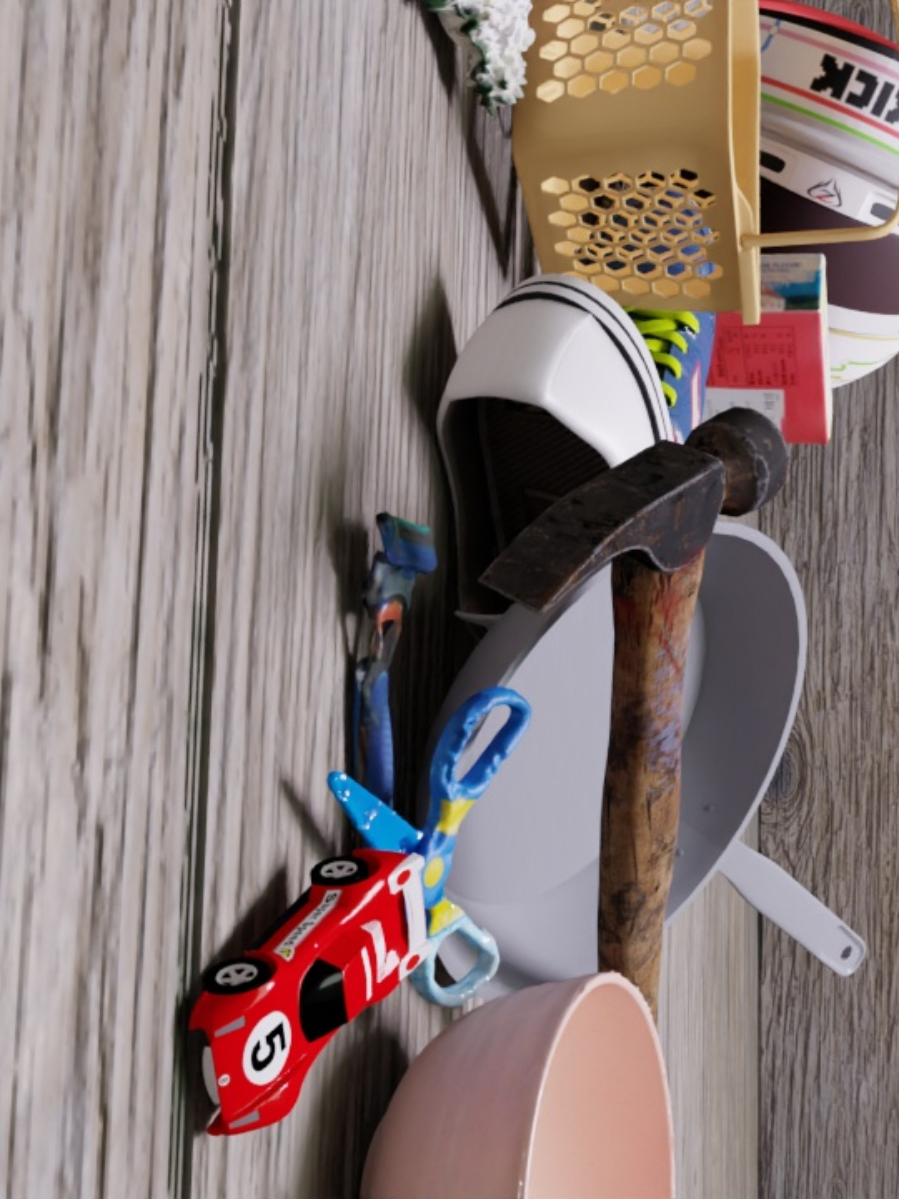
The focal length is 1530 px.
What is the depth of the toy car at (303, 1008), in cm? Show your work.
Edges: (419, 854), (207, 1095)
Real span ≈ 8.4 cm
Apparent span = √((419 - 207)² + (1095 - 854)²) = 321 px
Depth = focal length · real span / apparent span = 1530 · 8.4 / 321 = 40.0 cm
